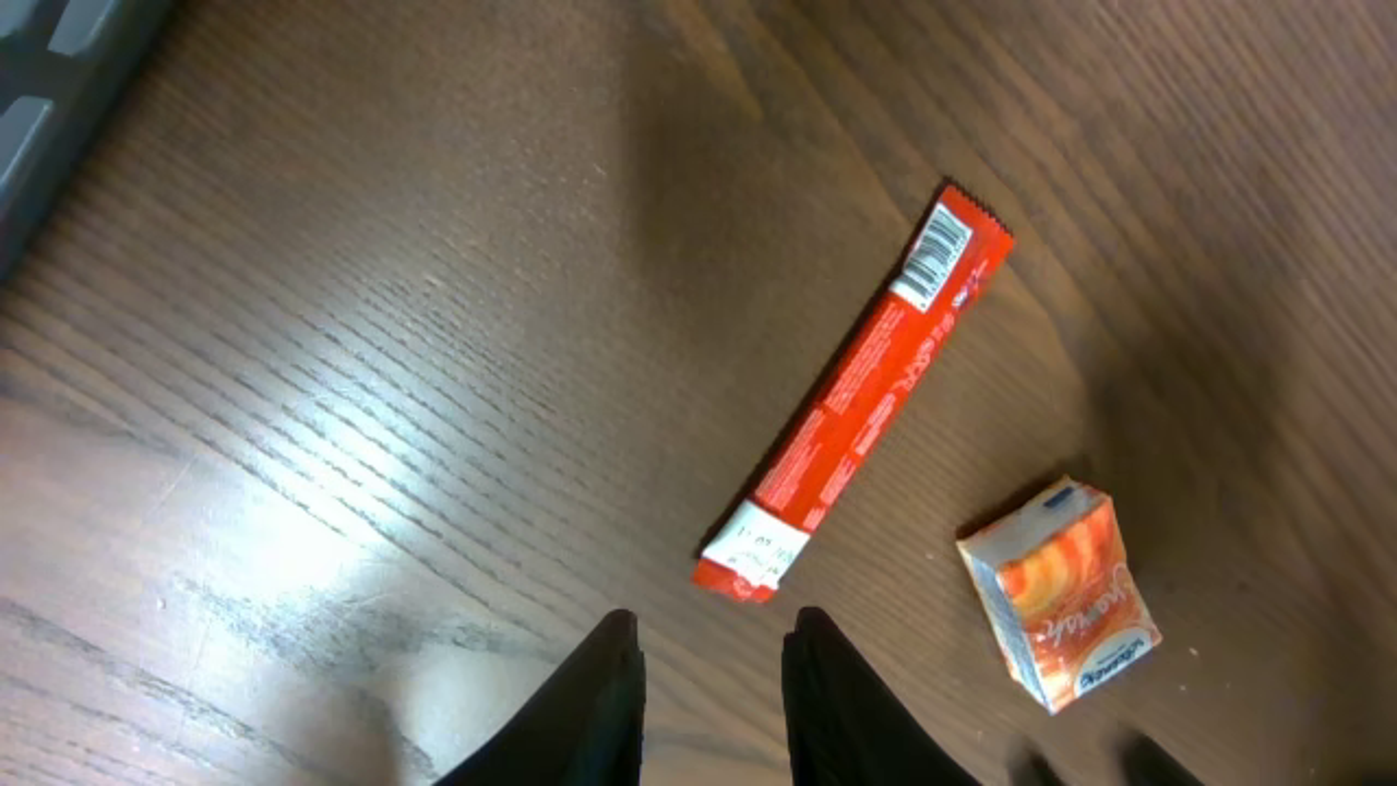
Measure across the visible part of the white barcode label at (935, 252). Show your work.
Physical size ≈ 3.2 cm
Edges: (909, 302), (955, 217)
Apparent size = sqrt((955 - 909)^2 + (302 - 217)^2) = 97 px
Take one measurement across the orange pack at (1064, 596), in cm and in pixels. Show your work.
Physical size ≈ 6.6 cm
Edges: (1027, 506), (1099, 681)
Apparent size = sqrt((1099 - 1027)^2 + (681 - 506)^2) = 189 px
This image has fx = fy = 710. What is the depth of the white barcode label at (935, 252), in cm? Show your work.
Depth = focal length * physical size / apparent size = 710 * 3.2 / 97 = 23.4 cm
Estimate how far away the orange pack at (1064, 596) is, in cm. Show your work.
Depth = focal length * physical size / apparent size = 710 * 6.6 / 189 = 24.8 cm
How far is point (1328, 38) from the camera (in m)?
0.253
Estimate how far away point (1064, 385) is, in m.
0.263
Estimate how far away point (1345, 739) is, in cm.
34.3
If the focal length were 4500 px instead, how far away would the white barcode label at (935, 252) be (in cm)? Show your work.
Depth = focal length * physical size / apparent size = 4500 * 3.2 / 97 = 148.5 cm
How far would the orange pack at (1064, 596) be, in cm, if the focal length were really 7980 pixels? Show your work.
Depth = focal length * physical size / apparent size = 7980 * 6.6 / 189 = 278.7 cm
